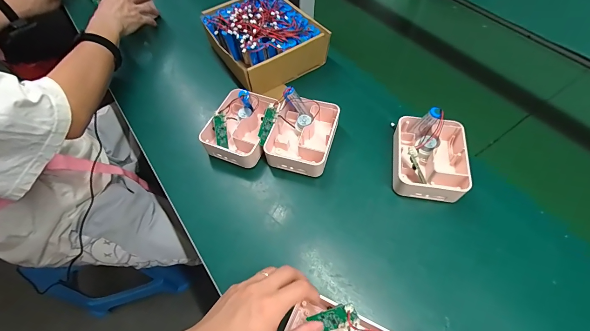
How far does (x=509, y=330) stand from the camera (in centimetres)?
33.7

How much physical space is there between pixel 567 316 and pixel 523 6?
0.781 meters

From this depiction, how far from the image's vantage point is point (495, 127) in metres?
0.531

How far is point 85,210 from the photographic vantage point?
1.906 ft

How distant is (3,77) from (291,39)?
42.0 cm

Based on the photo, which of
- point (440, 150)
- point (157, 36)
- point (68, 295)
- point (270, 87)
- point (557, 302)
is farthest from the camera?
point (68, 295)

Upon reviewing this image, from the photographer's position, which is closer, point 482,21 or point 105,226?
point 105,226

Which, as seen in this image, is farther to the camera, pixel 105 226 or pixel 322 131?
pixel 105 226

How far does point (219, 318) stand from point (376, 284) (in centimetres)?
20.5

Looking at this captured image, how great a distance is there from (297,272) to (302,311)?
0.218 feet

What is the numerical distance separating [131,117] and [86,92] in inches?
4.54

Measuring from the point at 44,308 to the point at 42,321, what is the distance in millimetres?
42

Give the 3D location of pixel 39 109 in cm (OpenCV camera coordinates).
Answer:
(-35.0, -7.6, 38.8)

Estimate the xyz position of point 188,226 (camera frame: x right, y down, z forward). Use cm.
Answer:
(-16.4, 9.5, 43.4)

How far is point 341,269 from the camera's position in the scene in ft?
1.266

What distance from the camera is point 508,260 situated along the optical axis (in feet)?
1.247

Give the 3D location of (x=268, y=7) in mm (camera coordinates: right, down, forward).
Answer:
(-54, -319, 579)

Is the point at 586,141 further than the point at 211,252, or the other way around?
the point at 586,141

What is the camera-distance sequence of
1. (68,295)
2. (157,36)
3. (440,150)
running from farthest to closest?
(68,295)
(157,36)
(440,150)

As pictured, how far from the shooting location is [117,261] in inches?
23.43

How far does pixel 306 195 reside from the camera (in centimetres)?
44.9

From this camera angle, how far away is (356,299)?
36.5 cm

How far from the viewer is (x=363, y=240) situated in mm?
402
